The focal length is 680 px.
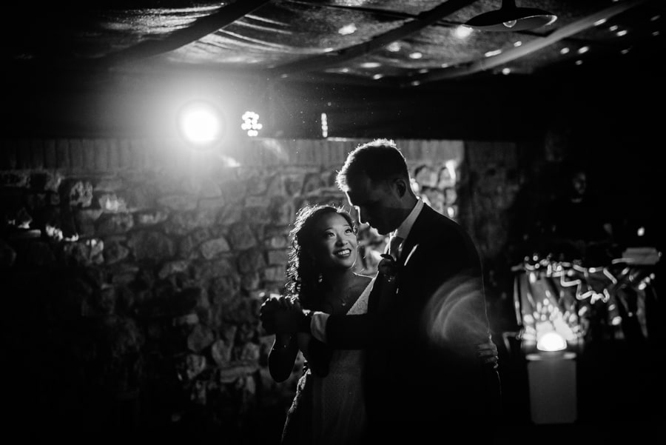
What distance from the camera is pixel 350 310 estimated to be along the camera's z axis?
3359mm

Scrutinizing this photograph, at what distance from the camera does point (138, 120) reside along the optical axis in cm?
479

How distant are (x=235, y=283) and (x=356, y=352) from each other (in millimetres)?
2012

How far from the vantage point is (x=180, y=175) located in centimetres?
488

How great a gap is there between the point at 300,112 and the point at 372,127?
0.66 m

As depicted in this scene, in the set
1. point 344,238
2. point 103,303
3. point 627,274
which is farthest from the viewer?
point 627,274

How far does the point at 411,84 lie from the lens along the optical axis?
5.73 metres

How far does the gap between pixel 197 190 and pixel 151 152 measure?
42 cm

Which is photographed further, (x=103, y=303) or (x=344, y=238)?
(x=103, y=303)

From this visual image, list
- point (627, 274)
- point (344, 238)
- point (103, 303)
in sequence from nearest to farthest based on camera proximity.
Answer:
point (344, 238) → point (103, 303) → point (627, 274)

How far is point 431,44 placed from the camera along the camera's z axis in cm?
443

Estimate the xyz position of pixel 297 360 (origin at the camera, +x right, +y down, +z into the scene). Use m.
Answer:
(-0.27, 1.06, 5.23)

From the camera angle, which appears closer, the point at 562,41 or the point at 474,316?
the point at 474,316

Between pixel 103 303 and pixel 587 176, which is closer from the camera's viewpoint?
pixel 103 303

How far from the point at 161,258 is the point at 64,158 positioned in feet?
3.06

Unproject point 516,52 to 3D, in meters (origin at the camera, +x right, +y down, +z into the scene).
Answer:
(1.28, -1.18, 4.73)

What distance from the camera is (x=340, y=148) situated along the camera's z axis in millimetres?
5496

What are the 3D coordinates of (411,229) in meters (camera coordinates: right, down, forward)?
(0.32, 0.03, 2.77)

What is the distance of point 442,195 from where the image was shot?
19.6 ft

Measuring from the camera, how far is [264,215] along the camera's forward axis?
206 inches

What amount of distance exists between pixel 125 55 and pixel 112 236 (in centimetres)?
124

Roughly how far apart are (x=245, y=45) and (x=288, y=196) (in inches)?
57.2

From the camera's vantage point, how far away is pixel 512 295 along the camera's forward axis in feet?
19.0
